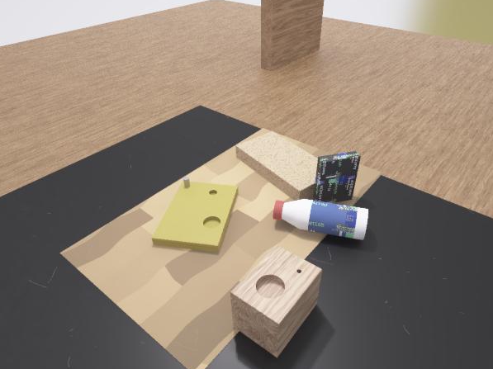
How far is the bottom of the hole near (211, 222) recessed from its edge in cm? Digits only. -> 0.8
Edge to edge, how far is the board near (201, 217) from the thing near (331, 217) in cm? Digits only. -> 7.1
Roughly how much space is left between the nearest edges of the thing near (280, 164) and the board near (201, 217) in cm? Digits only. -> 6.1
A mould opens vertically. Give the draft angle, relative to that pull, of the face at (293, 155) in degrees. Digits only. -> 90
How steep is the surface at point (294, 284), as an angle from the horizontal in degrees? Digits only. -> 0
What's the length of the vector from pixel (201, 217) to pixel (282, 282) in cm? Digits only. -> 20.5
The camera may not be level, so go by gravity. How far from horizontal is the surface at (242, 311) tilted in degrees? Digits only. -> 90
